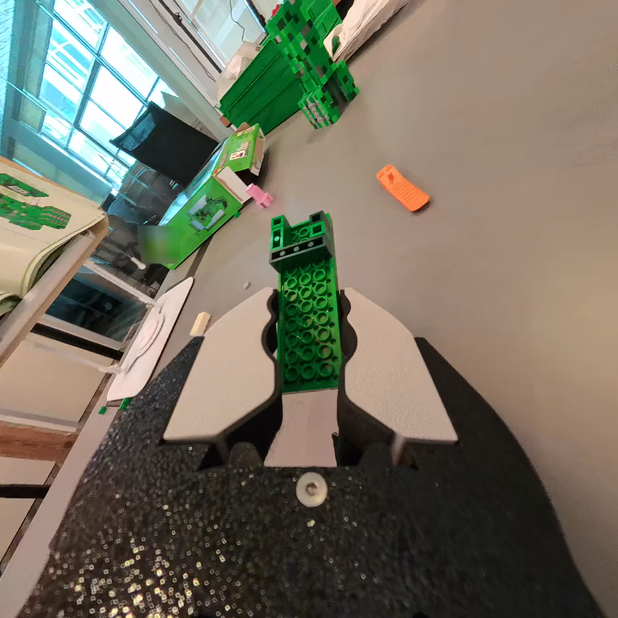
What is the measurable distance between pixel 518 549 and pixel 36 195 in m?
0.61

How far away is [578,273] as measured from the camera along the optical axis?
0.12 meters

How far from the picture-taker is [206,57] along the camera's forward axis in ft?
11.36

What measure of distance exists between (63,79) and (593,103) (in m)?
6.46

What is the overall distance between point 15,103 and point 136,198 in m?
3.10

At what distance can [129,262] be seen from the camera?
9.544ft

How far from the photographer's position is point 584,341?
0.346 ft

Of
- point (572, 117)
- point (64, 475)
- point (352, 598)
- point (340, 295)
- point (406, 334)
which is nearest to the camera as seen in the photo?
point (352, 598)

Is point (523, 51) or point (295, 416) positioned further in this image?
point (523, 51)

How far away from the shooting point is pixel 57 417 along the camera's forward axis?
2796 millimetres

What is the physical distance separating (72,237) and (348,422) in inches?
19.93

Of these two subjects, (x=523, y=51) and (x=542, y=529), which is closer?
(x=542, y=529)

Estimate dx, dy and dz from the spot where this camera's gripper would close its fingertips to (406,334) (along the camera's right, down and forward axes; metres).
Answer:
(0.036, 0.018, -0.049)

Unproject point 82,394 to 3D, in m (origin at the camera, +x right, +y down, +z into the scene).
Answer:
(-2.612, 0.988, 2.987)

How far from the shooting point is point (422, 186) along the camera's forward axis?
0.700 feet

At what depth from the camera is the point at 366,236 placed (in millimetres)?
228

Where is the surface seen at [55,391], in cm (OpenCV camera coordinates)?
(-276.8, 90.0, 282.8)

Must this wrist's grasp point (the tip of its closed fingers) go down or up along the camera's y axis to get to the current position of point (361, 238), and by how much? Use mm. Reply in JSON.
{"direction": "up", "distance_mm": 55}

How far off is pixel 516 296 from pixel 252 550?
0.15 meters

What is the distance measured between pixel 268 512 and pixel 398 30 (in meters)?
0.66

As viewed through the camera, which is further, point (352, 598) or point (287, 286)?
point (287, 286)

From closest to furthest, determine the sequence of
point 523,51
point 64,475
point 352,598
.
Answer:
point 352,598, point 523,51, point 64,475

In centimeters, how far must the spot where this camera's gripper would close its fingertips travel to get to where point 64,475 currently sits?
55.0

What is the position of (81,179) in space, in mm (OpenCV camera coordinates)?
(-4369, -2486, 4975)

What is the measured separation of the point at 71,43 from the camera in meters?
3.60

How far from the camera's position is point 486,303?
13.7 cm

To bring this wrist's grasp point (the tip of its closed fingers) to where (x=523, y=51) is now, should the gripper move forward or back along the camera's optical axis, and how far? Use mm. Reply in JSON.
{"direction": "forward", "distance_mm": 70}
